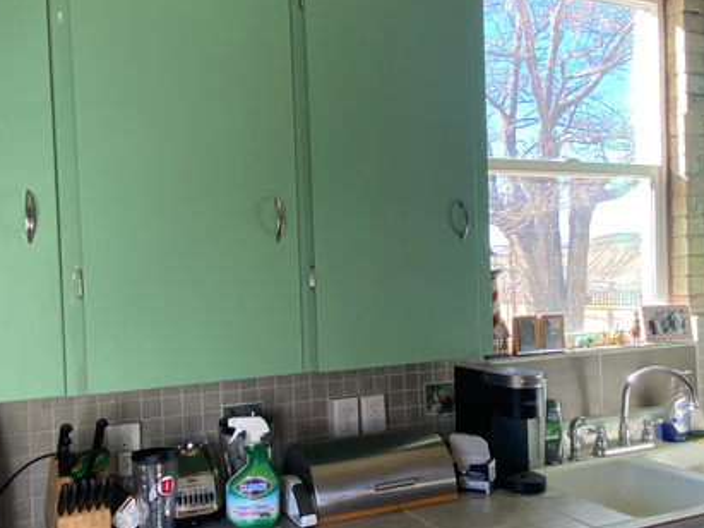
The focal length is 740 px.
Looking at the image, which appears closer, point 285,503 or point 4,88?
point 4,88

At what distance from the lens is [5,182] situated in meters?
1.46

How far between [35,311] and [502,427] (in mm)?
1301

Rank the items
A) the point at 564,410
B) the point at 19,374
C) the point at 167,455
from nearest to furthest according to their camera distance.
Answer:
1. the point at 19,374
2. the point at 167,455
3. the point at 564,410

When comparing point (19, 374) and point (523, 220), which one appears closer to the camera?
point (19, 374)

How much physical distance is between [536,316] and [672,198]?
810 mm

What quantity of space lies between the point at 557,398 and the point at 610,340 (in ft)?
1.15

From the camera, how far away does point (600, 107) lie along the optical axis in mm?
2769

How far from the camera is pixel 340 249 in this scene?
1.79 m

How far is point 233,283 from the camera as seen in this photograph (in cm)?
166

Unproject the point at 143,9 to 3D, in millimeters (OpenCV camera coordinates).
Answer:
(-443, -535, 1595)

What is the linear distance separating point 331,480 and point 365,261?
55 cm

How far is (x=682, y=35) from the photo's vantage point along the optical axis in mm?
2822

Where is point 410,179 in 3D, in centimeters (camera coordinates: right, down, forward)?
(15, -21, 188)

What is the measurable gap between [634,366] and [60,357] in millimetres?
1974

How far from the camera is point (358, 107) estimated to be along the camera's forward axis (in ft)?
6.00

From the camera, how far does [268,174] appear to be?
170cm

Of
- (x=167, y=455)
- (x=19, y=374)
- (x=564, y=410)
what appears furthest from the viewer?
(x=564, y=410)

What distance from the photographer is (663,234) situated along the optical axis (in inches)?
113

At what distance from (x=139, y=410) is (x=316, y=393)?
0.50m

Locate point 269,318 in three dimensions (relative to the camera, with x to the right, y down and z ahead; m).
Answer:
(-0.19, 0.13, 1.70)

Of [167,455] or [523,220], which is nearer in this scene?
[167,455]

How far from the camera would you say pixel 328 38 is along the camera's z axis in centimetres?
180
